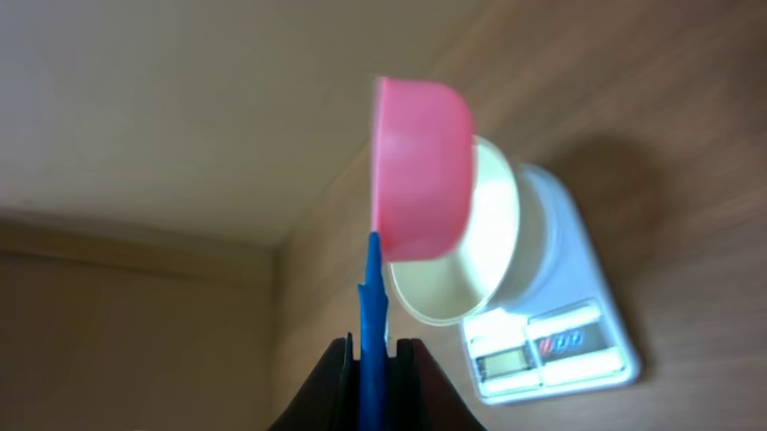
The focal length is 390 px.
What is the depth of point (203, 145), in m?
0.716
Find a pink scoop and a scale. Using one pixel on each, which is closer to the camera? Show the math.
Pink scoop: pixel (422, 121), depth ≈ 14.0 cm
Scale: pixel (547, 345), depth ≈ 33.2 cm
Comparison: 14.0 < 33.2
Closer to the camera: pink scoop
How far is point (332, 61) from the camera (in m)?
0.586
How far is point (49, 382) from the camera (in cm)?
72.7
